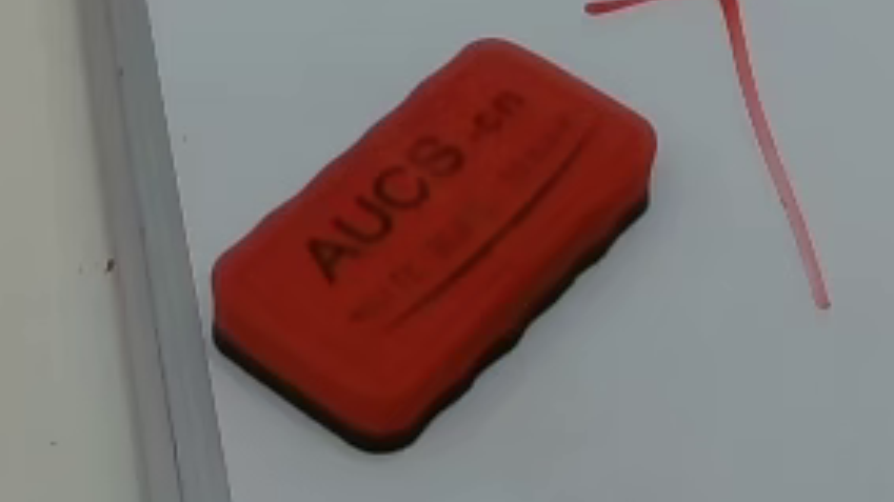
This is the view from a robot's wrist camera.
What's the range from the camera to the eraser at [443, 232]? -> Roughly 44cm.
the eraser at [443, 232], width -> Roughly 6cm.
